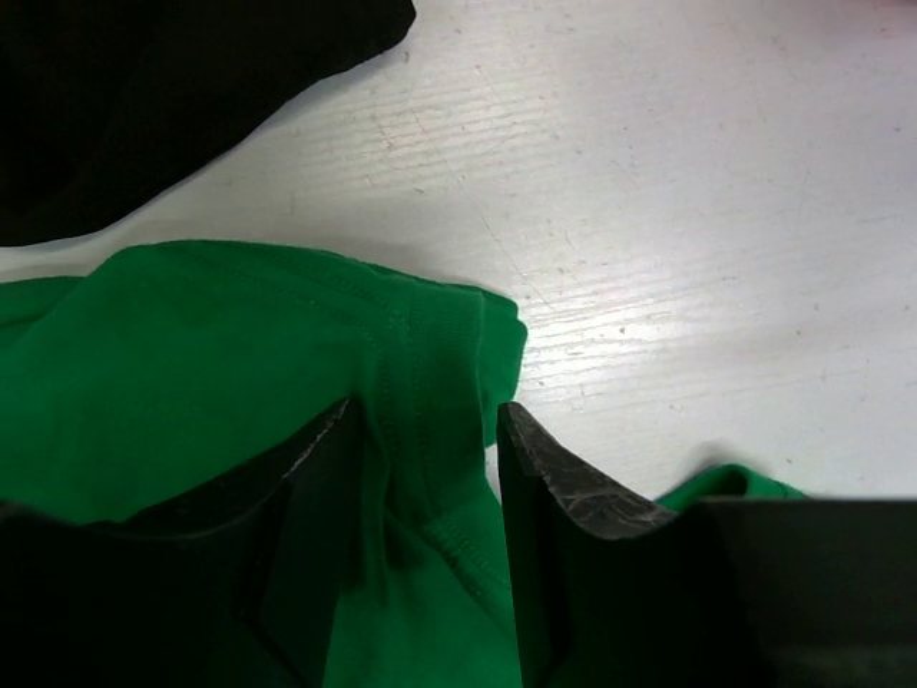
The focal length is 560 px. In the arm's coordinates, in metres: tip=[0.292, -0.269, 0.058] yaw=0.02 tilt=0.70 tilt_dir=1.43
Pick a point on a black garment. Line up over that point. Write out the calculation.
Black garment: at (125, 93)
Where the gripper would land: (424, 402)
Error right in the picture ~ -0.079 m
Error up in the picture ~ 0.084 m
Picture right, in the arm's axes = (cos(yaw), sin(yaw)) = (cos(0.02), sin(0.02)) = (1.000, 0.020)
Picture up, in the arm's axes = (-sin(yaw), cos(yaw)) = (-0.020, 1.000)
Move = error right * picture right + error up * picture up = -0.079 * (1.000, 0.020) + 0.084 * (-0.020, 1.000) = (-0.081, 0.082) m
Target = tip + move = (0.292, -0.269) + (-0.081, 0.082) = (0.211, -0.187) m
Length of the move = sqrt((-0.081)**2 + 0.082**2) = 0.115 m
Lined up already (within 0.02 m)? 0.115 >= 0.02, so no
